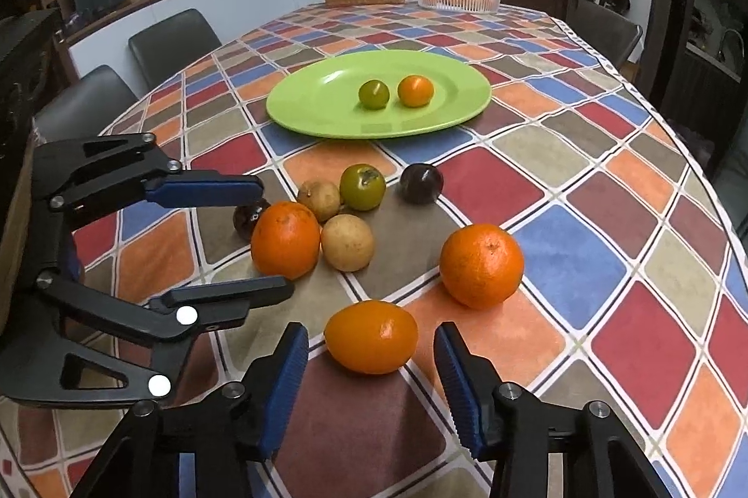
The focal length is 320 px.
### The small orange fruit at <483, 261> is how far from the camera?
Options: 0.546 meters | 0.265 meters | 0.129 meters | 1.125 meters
0.129 meters

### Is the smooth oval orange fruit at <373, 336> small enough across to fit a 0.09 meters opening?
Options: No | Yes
Yes

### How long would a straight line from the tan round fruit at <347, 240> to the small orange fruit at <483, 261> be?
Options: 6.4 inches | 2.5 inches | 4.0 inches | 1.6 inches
2.5 inches

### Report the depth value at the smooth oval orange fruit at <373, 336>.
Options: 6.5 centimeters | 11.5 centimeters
11.5 centimeters

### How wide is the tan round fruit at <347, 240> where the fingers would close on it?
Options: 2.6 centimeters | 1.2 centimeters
2.6 centimeters

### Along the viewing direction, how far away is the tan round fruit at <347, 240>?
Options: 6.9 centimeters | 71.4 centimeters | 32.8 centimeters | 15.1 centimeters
15.1 centimeters

